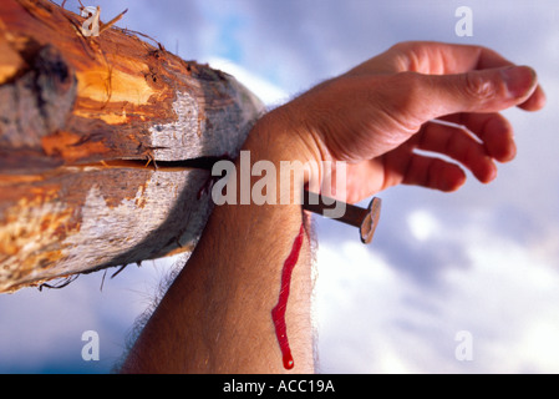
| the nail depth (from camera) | 43.0 cm |
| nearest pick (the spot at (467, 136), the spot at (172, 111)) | The spot at (172, 111) |
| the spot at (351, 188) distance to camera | 56.6 cm |
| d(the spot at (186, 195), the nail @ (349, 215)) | 11.3 cm |
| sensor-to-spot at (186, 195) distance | 39.4 cm |
